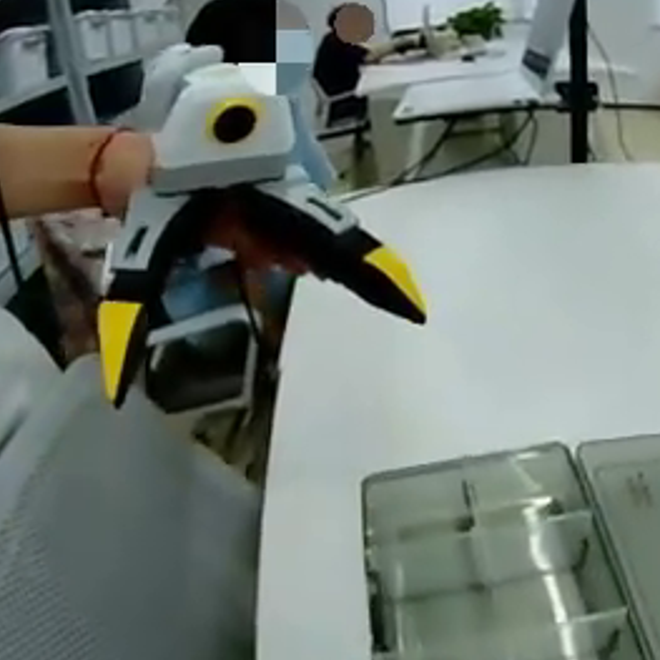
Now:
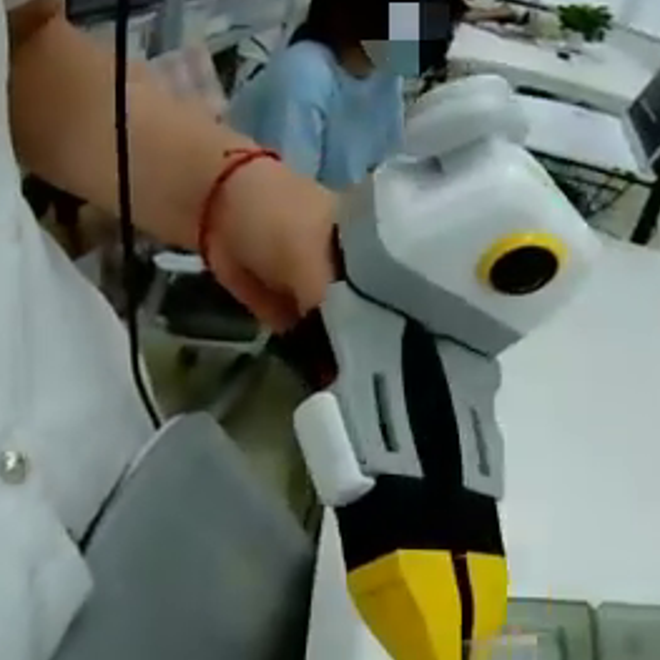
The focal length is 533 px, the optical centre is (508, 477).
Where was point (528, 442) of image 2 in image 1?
[476, 338]
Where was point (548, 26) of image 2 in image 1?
[446, 41]
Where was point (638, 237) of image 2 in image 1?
[574, 168]
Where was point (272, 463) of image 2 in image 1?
hidden
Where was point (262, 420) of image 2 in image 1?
hidden
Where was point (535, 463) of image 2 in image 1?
[488, 352]
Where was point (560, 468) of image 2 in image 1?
[517, 349]
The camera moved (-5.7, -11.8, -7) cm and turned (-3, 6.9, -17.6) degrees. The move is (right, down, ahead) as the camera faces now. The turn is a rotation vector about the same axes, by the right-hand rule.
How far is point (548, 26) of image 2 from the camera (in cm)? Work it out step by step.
In image 1: (446, 41)
Lens distortion: too large to triangulate
Depth by eye ~ 218.4 cm
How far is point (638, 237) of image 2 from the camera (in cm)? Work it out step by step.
In image 1: (574, 168)
Lens distortion: too large to triangulate
Depth by eye ~ 96.7 cm
